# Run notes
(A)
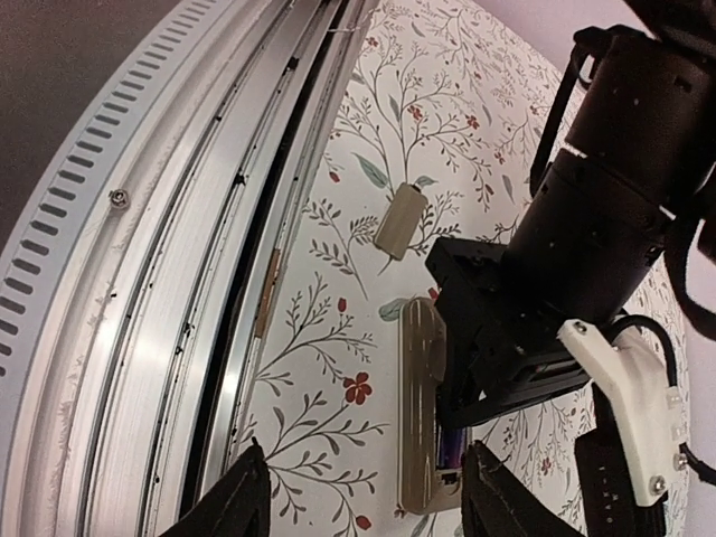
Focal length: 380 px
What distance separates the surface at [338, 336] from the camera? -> Around 21.5 cm.
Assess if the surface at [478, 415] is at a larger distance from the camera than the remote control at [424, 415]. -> No.
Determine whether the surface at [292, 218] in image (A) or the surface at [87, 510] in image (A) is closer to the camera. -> The surface at [87, 510] in image (A).
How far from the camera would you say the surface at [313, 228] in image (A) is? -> Around 23.1 cm.
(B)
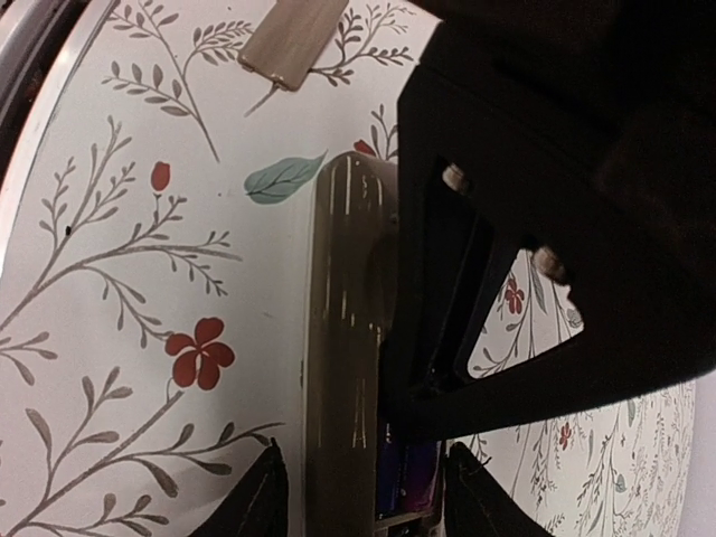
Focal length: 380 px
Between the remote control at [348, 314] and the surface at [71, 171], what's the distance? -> Around 8.4 cm.
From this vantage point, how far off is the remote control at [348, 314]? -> Around 9.4 cm.
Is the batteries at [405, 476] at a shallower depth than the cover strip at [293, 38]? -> Yes.
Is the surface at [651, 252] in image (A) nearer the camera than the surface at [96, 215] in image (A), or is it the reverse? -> The surface at [651, 252] in image (A).
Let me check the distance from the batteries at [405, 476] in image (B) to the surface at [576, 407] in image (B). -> Around 6.0 cm.
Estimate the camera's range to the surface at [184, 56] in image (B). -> Around 10.1 cm.
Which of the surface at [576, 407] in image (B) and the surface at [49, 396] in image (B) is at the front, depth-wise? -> The surface at [576, 407] in image (B).
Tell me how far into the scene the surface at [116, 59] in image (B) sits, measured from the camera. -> Around 8.9 cm.
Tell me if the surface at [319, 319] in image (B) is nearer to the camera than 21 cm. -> Yes.
